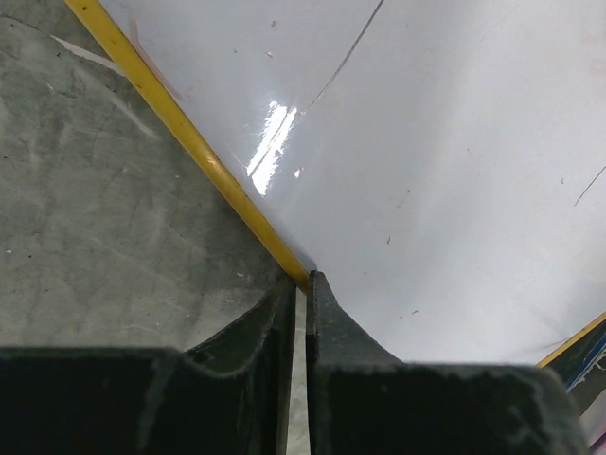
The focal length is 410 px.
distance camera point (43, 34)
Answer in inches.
3.6 inches
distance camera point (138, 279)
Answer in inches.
5.1 inches
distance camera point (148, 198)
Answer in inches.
4.6 inches
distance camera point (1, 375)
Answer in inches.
1.3 inches
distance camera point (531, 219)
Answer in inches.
7.2 inches
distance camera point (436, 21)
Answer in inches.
4.8 inches
